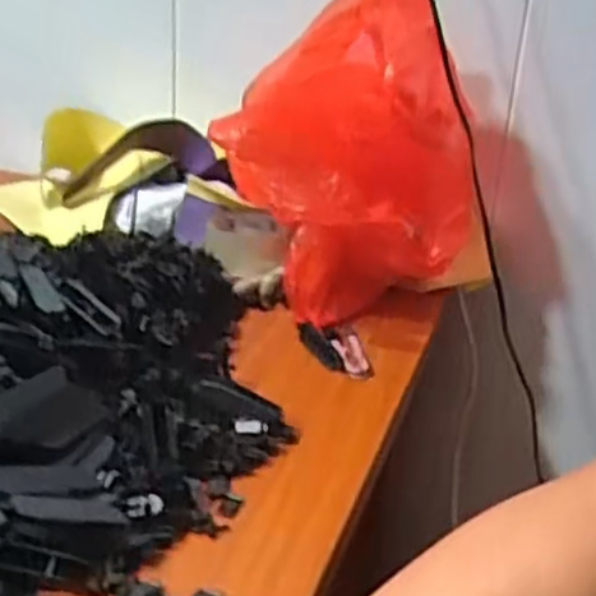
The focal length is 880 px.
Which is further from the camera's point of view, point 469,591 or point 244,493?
point 244,493

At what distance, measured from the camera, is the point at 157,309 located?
2.576 feet

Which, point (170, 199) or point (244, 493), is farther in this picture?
point (170, 199)

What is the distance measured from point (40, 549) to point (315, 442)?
23.5 cm

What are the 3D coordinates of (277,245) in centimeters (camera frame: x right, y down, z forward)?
(-2.1, -5.5, 92.2)

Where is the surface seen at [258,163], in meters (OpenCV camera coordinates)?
(-0.034, -0.115, 0.757)

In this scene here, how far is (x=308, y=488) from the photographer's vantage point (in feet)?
2.082

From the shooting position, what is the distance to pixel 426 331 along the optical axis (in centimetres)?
86.0

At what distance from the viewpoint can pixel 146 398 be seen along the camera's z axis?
66.1cm

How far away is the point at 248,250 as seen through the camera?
92.8 cm

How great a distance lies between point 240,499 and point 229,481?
0.057 ft

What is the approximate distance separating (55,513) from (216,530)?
0.106 meters

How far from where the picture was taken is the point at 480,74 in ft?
3.150

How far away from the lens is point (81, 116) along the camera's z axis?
114.9cm

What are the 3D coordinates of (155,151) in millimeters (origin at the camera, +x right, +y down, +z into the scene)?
(-179, -184, 1110)

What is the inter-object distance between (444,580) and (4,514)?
1.027ft

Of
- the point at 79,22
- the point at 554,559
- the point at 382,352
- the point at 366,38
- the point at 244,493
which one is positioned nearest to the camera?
the point at 554,559

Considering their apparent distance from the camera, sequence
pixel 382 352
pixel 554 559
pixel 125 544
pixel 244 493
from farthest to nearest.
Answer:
pixel 382 352, pixel 244 493, pixel 125 544, pixel 554 559

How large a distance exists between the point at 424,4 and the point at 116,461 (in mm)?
541

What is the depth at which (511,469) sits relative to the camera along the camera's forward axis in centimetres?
97.6

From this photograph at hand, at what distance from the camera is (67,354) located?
25.75 inches

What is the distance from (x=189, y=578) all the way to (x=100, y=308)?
0.262m

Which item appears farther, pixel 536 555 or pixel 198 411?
pixel 198 411
